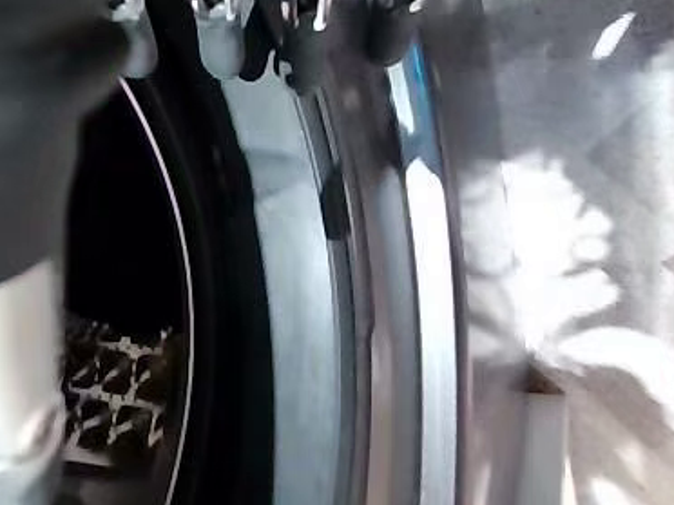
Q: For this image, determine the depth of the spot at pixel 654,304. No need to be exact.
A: It's 24in away.
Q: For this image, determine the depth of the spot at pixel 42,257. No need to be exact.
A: It's 3in away.
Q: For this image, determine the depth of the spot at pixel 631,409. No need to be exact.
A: It's 26in away.
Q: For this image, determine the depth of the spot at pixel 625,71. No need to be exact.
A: It's 22in away.
